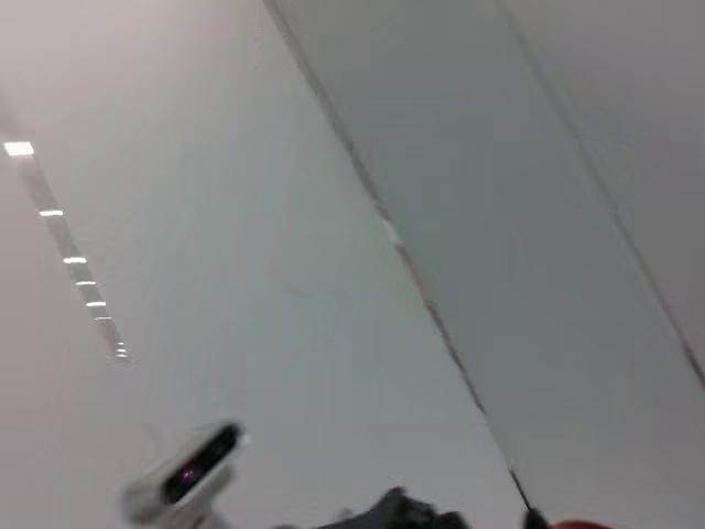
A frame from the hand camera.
[INFO] distance camera to the point at x=314, y=161 (cm): 94
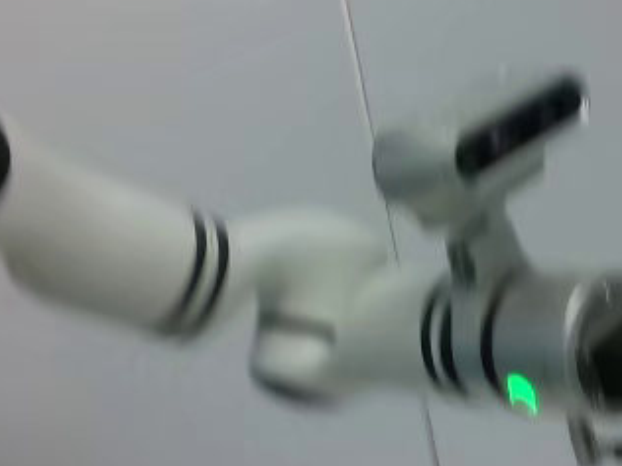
[INFO] distance camera to the point at x=160, y=417 (cm): 84
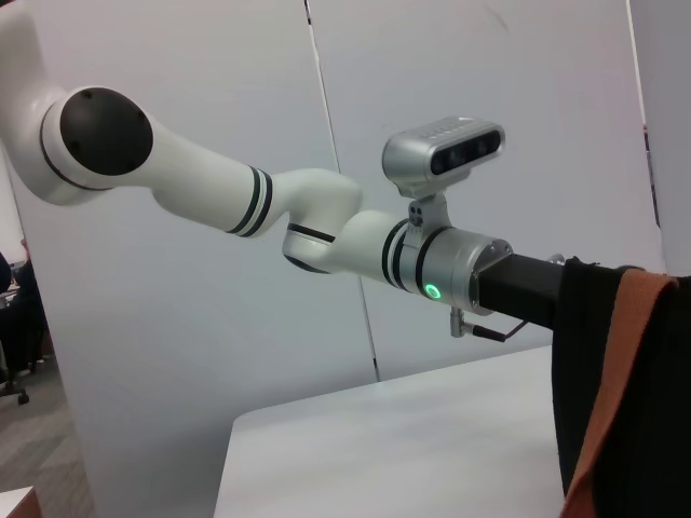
[INFO] distance camera to the point at x=357, y=164 (cm): 83
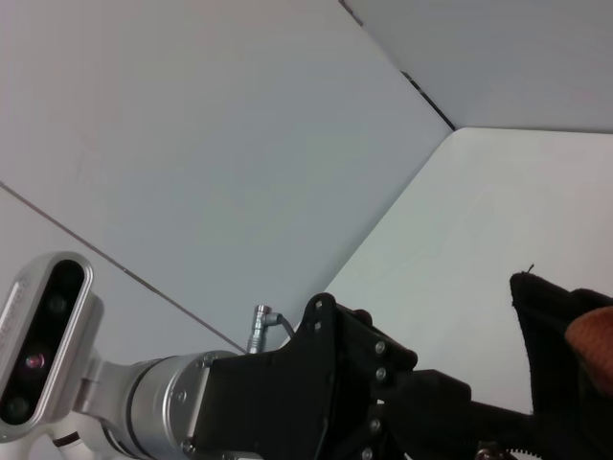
[INFO] distance camera to the point at x=352, y=103 (cm): 72
